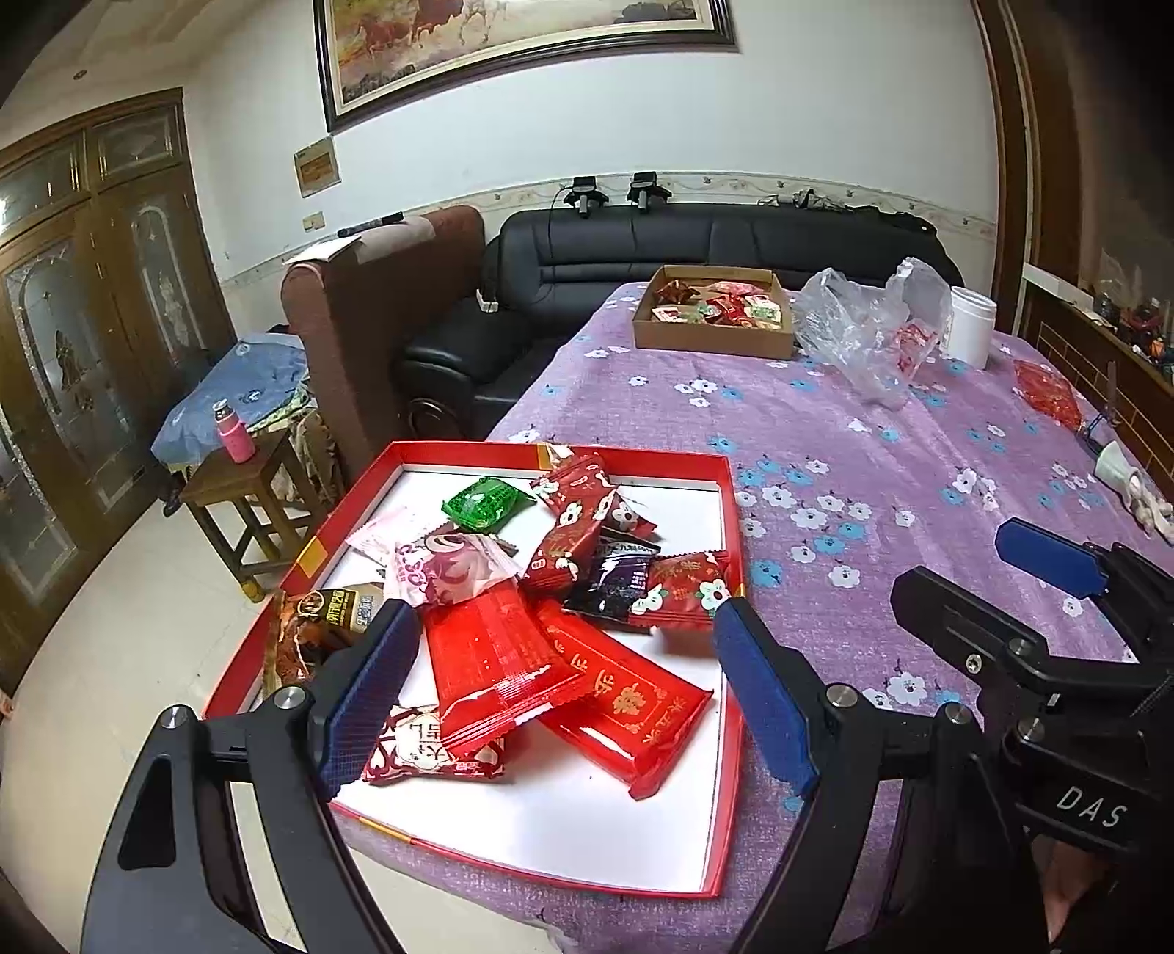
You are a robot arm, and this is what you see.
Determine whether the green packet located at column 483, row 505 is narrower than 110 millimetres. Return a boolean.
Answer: true
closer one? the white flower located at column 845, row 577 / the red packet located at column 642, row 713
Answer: the red packet
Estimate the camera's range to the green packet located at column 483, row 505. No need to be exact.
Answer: 295 millimetres
